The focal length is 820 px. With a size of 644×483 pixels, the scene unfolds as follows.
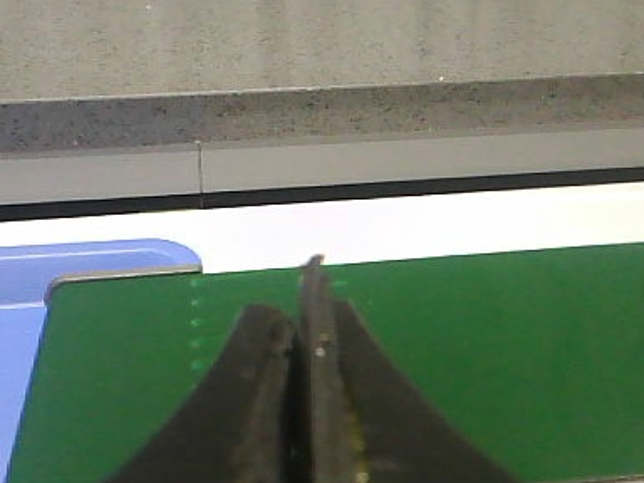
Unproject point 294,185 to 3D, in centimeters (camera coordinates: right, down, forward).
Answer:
(-2.0, -4.1, 59.9)

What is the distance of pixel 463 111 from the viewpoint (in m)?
0.575

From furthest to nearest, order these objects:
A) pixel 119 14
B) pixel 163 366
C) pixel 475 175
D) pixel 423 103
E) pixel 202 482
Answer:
pixel 119 14
pixel 475 175
pixel 423 103
pixel 163 366
pixel 202 482

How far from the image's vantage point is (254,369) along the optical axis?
91mm

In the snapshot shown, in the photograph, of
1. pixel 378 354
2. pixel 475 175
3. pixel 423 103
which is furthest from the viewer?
pixel 475 175

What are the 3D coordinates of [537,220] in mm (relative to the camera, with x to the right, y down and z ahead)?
(155, -16, 603)

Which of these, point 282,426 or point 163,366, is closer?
point 282,426

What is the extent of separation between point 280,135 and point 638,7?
1.124 feet

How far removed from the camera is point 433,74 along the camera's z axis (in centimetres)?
57.3

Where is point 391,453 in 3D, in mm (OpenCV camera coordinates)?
(6, 19, 76)

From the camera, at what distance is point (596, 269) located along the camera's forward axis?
43.5 centimetres

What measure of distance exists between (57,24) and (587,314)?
464mm

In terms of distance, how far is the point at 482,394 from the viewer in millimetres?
362

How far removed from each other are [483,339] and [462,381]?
0.030m

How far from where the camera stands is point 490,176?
0.616m

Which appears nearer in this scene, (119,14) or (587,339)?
(587,339)

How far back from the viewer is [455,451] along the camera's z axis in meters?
0.078

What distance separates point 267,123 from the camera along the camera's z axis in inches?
22.22

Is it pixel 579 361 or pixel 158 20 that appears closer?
pixel 579 361

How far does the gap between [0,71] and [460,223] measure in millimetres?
343

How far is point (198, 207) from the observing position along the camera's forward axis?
60.0 cm

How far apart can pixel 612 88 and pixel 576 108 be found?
0.091 feet

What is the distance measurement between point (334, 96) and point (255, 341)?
1.551 ft
